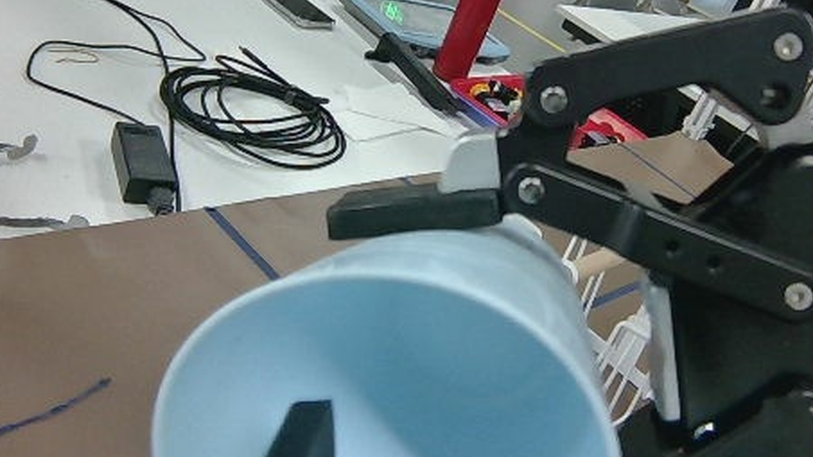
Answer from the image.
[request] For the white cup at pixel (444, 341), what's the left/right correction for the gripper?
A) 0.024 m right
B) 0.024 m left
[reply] B)
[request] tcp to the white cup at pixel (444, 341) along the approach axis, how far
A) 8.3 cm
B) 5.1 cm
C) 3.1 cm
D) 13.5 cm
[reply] C)
